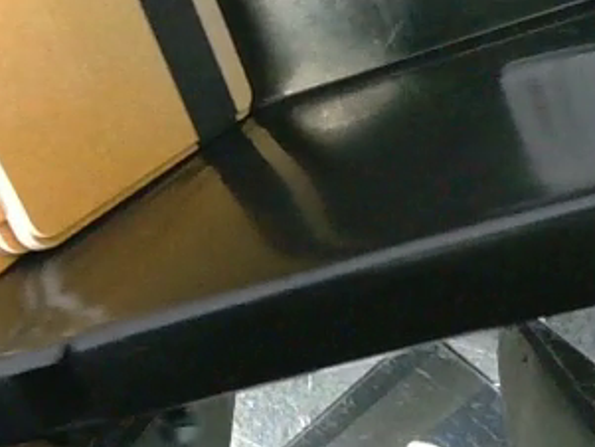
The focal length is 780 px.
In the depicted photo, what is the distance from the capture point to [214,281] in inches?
2.79

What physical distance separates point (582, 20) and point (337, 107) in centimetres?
3.8

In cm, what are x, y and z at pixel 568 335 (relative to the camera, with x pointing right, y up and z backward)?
(5.3, -2.2, -14.6)

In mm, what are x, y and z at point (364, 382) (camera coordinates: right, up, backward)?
(14, -33, -162)

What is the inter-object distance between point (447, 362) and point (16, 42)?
9.9 centimetres

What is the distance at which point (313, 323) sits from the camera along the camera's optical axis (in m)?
0.065

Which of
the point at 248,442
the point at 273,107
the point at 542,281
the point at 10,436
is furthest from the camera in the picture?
the point at 248,442

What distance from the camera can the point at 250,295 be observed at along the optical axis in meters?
0.066

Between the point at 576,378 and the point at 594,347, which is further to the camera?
the point at 594,347

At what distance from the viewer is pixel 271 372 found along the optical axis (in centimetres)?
6.7

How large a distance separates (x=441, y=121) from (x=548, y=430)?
4.8 centimetres

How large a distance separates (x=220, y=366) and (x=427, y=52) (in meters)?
0.077

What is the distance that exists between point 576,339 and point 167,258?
0.095m

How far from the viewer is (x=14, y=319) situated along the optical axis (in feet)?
0.272

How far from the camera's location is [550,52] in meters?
0.100

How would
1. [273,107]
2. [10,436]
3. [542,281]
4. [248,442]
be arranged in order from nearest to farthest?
[542,281] → [10,436] → [273,107] → [248,442]

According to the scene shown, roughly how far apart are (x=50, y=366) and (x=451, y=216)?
0.128 feet

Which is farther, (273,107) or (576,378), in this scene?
(273,107)

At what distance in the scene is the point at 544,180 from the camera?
6.2 cm

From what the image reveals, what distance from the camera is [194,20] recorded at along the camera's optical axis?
0.133 m

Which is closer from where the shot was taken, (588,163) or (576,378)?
(588,163)

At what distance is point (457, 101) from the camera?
0.095 meters

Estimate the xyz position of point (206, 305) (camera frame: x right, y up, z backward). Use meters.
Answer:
(-0.008, -0.007, -0.067)
